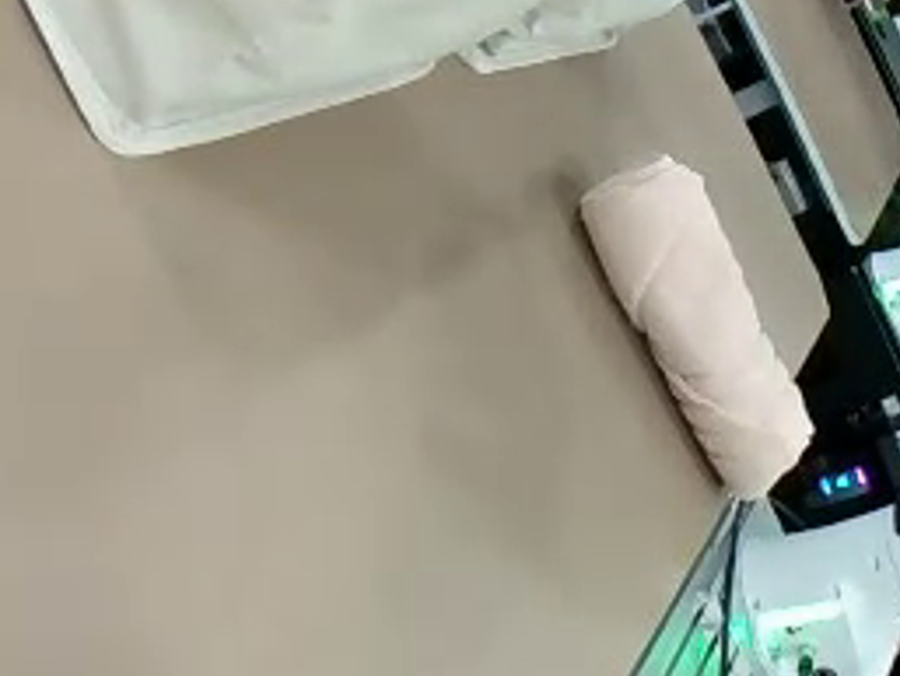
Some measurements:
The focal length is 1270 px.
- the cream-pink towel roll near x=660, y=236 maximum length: 8 inches
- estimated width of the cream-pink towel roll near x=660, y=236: 3 inches
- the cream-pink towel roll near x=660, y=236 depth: 29 inches
